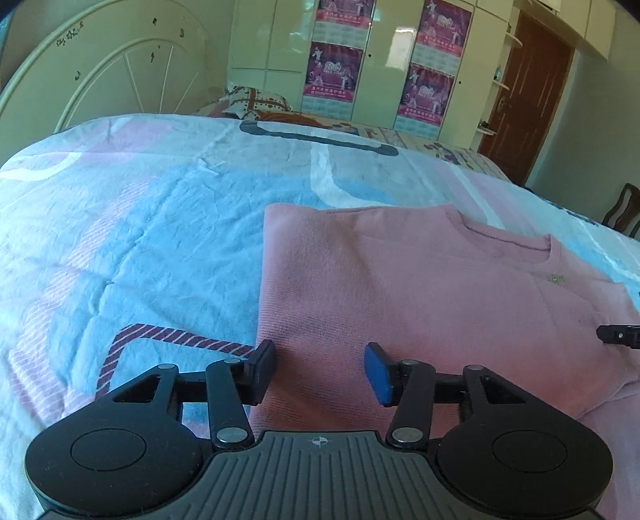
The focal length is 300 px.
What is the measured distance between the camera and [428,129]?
214.8 cm

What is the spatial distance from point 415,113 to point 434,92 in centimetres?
24.8

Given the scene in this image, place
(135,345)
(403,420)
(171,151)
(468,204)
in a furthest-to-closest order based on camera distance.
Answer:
(468,204)
(171,151)
(135,345)
(403,420)

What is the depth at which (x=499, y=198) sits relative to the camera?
0.401 m

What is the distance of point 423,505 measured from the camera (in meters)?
0.039

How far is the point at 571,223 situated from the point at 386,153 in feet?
1.294

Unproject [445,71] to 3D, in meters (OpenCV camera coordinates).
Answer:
(0.973, -1.614, 1.786)

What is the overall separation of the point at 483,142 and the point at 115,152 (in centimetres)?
329.4

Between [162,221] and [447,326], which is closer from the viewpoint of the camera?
[447,326]

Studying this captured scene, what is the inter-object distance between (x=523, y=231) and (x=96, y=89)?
1102 millimetres

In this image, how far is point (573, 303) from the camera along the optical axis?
0.232m

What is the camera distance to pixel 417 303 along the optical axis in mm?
200

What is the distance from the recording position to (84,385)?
0.382ft

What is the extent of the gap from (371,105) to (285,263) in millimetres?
2297

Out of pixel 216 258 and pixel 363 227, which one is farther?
pixel 363 227

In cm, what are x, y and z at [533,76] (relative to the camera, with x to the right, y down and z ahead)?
(221.9, -210.5, 198.2)

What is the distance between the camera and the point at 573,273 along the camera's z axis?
0.924 feet

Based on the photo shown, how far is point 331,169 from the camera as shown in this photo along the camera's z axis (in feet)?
1.119

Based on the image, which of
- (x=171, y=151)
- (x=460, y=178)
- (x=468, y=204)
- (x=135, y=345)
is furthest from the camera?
(x=460, y=178)

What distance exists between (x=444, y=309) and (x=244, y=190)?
20.7 centimetres

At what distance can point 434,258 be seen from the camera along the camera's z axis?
0.241 metres

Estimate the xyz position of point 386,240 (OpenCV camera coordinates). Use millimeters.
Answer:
(55, -31, 247)

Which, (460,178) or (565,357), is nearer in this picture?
(565,357)
